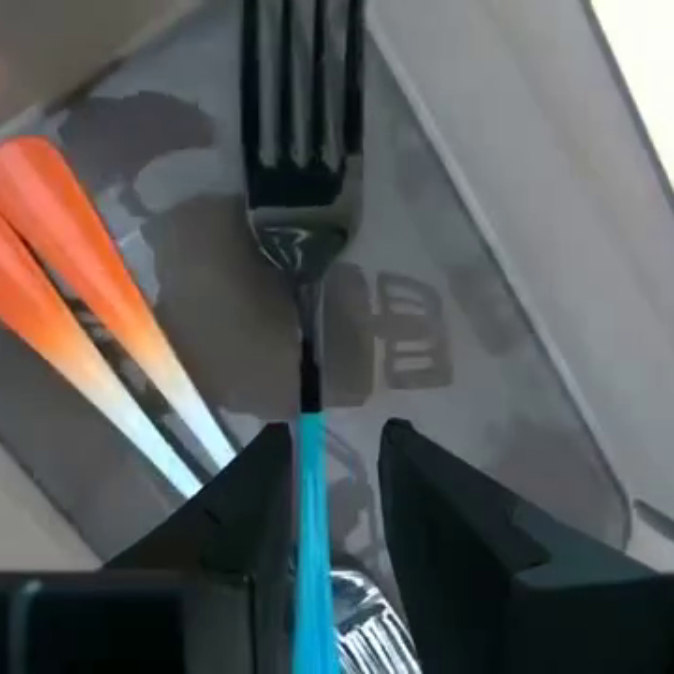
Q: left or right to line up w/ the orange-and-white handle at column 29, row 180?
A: Left.
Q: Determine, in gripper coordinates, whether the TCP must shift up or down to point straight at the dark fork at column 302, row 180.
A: Up.
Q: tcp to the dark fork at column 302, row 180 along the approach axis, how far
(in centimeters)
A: 3.0 cm.
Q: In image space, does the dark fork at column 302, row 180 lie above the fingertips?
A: Yep.
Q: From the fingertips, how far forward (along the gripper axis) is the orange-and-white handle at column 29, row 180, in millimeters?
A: 33 mm.
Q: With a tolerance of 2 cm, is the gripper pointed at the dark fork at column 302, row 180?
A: Nope.
